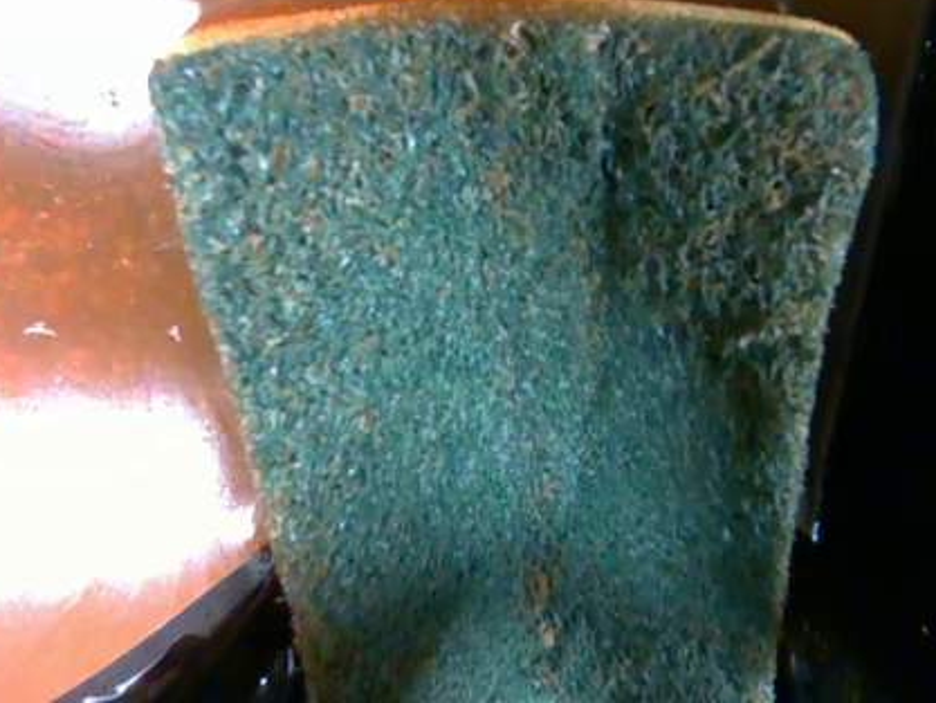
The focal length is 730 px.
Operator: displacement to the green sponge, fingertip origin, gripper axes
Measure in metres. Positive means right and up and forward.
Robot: (-0.001, 0.037, -0.008)
